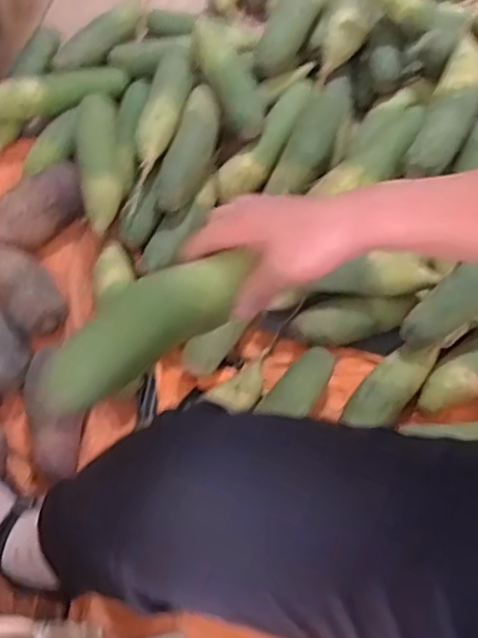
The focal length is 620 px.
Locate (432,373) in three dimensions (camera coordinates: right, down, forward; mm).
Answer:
(231, 70, 769)

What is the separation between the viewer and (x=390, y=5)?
3.016ft

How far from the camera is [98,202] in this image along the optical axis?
815mm

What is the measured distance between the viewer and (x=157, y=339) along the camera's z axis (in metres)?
0.481

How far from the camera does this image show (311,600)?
31.9 centimetres

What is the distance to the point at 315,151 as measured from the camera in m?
0.893

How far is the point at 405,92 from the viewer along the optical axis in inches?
37.13

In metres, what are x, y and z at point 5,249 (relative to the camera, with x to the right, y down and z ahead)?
(-0.306, -0.087, 0.800)

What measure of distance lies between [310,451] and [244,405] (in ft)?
1.321

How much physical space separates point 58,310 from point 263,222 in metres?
0.423

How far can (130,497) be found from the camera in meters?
0.311

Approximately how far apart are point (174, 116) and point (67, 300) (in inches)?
11.64

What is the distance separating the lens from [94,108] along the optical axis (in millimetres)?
906

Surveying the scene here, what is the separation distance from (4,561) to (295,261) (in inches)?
15.99

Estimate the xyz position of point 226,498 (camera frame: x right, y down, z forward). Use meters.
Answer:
(-0.007, 0.091, 0.306)

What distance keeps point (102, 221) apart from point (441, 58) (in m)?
0.502

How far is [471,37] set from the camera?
859mm

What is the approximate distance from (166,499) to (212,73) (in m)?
0.754
